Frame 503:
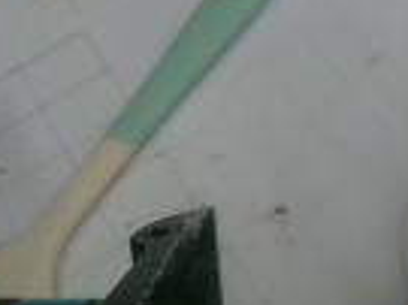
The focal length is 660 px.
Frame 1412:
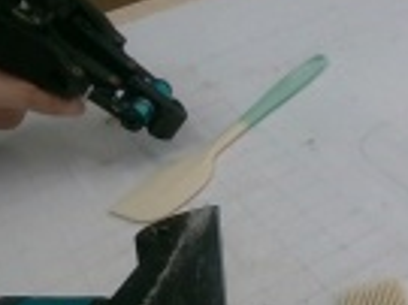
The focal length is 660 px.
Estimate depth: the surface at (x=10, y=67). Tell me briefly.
42.1 centimetres from the camera.

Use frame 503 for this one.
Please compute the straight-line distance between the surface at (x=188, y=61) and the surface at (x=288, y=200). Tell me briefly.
About 5.6 centimetres, straight-line.

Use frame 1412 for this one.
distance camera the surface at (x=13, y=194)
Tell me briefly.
It's about 46.0 centimetres away.

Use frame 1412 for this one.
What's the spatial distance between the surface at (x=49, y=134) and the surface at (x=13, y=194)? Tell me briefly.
Looks like 7.1 centimetres.

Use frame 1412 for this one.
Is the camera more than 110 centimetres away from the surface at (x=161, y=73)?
no

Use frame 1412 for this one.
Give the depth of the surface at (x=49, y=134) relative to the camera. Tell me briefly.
51.7 centimetres from the camera.

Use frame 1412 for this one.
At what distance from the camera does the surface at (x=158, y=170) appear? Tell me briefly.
Somewhere near 44.1 centimetres.

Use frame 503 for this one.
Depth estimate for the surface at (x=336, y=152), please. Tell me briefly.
That's 18.7 centimetres.

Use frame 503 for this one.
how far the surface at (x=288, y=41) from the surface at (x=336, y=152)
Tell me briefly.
Roughly 4.5 centimetres in a straight line.

